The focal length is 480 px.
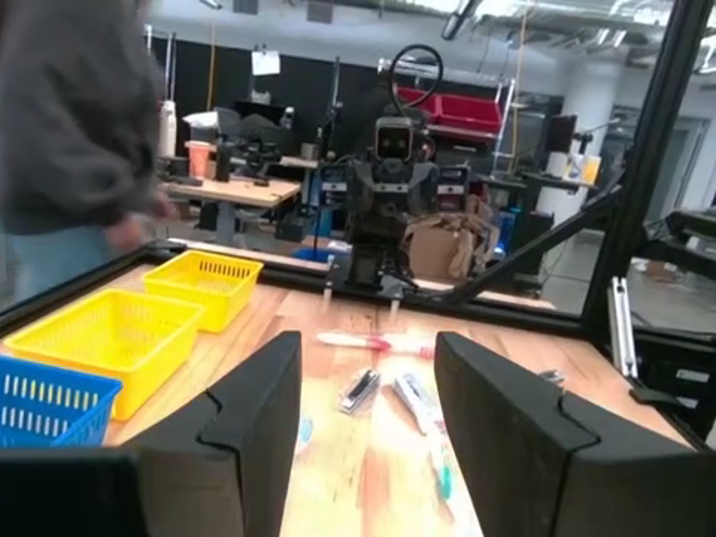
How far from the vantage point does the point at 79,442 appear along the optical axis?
0.974ft

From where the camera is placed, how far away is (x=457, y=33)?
3919mm

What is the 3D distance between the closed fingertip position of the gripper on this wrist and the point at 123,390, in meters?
0.328

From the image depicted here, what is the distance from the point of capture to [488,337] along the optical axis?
70.9 cm

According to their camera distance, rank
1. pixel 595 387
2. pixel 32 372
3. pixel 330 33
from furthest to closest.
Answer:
pixel 330 33, pixel 595 387, pixel 32 372

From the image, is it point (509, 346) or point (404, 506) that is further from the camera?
point (509, 346)

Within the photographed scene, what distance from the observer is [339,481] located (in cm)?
36.5

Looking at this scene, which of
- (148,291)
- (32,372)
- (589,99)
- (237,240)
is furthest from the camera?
(589,99)

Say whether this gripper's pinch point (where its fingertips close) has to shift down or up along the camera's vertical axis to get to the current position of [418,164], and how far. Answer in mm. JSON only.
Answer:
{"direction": "up", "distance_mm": 144}

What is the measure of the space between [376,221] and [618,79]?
4.169m

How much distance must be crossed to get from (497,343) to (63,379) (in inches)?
21.53

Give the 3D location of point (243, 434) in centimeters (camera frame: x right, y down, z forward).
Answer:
(-1.5, 2.2, 6.2)

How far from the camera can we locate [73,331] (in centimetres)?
44.0

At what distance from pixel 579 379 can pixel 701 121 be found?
4.503 meters

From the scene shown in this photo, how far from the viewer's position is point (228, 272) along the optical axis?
0.689 m

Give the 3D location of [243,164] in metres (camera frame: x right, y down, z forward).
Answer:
(-0.579, -0.524, 2.414)

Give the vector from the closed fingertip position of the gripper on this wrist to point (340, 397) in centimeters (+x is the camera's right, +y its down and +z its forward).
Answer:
(-2.1, 10.9, 37.3)

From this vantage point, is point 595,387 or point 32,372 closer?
point 32,372

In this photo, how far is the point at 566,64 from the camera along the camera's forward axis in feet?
13.198

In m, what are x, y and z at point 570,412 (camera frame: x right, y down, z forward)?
(0.030, 0.020, 0.069)

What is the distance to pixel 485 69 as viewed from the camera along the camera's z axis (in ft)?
13.113

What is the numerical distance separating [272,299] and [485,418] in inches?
25.65

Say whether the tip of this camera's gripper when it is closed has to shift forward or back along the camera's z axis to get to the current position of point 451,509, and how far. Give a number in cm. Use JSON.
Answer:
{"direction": "forward", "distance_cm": 24.7}

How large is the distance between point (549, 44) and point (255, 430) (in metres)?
4.601

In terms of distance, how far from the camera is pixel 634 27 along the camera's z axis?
3.919 m

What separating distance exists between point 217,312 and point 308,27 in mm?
3690
